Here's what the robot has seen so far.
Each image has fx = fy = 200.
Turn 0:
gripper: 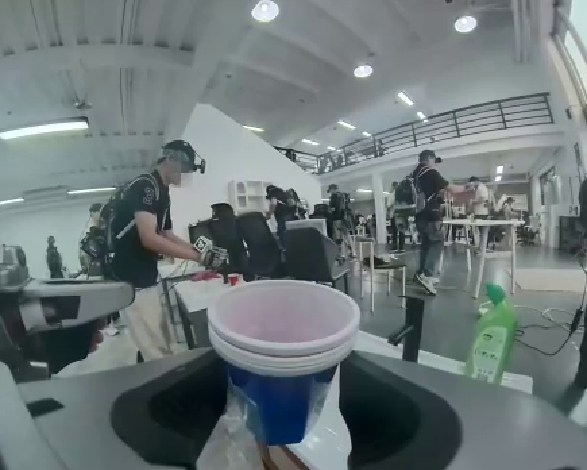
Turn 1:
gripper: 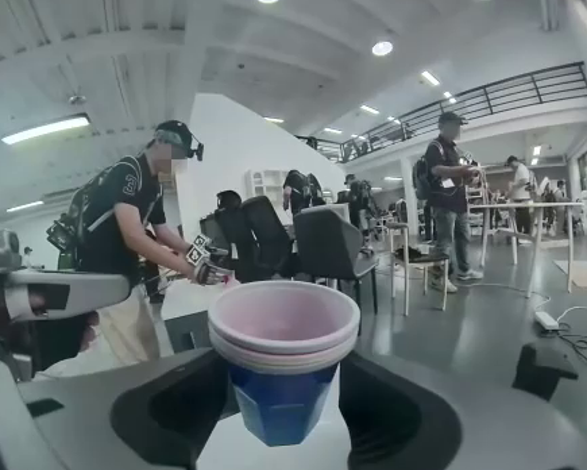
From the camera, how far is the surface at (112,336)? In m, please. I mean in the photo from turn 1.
0.67 m
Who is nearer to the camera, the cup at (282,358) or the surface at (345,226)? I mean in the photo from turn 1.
The cup at (282,358)
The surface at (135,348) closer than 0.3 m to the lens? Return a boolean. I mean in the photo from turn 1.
False
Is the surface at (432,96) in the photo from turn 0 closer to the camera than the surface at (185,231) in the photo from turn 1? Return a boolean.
False
